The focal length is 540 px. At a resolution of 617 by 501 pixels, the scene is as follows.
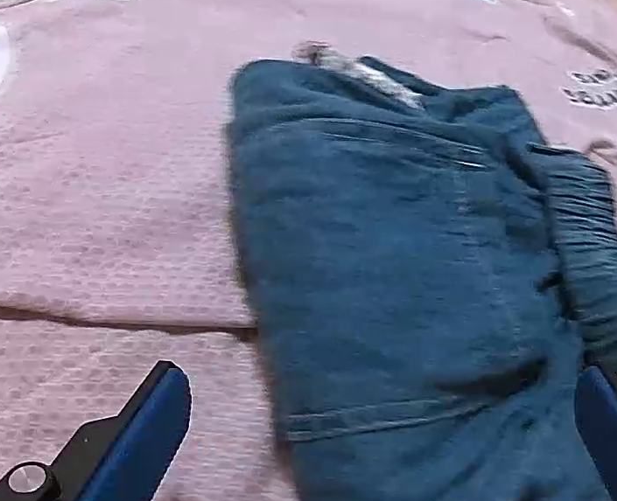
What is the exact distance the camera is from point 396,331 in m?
0.148

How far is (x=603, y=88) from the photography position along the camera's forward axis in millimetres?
427

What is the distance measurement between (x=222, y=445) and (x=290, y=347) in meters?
0.037

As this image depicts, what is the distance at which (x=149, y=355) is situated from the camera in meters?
0.162

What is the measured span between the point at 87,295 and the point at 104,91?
10.6 cm

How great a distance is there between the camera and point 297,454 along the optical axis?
0.145m

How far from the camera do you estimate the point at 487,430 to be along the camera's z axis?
137 millimetres

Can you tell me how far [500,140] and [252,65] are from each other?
0.102m

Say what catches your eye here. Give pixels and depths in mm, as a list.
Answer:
- quilt (31, 285): 156 mm

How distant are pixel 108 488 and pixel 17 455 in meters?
0.076

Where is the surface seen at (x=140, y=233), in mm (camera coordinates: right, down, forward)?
(-59, -5, 182)

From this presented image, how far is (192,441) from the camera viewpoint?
0.151 metres

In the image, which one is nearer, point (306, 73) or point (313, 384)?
point (313, 384)

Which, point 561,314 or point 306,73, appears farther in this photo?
point 306,73

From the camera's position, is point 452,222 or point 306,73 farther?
point 306,73

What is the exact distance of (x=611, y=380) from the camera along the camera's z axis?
9.4 cm

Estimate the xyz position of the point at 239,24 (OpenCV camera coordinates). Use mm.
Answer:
(-42, -129, 289)

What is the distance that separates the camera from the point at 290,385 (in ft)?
0.493
